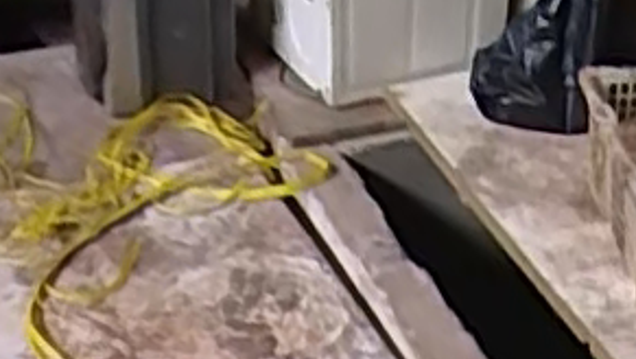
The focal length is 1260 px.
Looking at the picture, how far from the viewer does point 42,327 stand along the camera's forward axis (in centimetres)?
135.7

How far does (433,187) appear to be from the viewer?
1.633m

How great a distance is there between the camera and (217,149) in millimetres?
1714

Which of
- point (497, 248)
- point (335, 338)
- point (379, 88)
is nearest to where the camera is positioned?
point (335, 338)

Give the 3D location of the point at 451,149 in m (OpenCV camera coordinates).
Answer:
(0.171, -0.038, 1.612)

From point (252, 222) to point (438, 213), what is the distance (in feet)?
0.823

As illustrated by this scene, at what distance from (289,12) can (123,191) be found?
13.54 inches

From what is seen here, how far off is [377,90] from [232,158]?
21.3 cm

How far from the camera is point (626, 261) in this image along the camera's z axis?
133.4cm

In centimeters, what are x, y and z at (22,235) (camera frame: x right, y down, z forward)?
(-35.0, 6.6, 151.2)

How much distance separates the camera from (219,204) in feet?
5.128

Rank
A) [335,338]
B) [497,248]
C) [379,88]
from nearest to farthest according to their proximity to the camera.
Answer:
1. [335,338]
2. [497,248]
3. [379,88]

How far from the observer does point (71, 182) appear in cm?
160.1

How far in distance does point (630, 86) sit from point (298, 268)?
0.450 meters

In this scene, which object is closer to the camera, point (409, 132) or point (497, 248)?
point (497, 248)

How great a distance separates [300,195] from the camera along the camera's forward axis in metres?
1.580

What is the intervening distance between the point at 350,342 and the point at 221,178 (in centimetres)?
37.7

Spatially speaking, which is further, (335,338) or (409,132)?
(409,132)

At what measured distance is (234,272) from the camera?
1.455 meters

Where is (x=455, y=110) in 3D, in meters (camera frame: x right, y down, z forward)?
(0.187, -0.094, 1.713)

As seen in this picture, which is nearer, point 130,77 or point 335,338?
point 335,338

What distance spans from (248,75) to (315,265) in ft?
1.346

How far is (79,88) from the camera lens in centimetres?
176.3
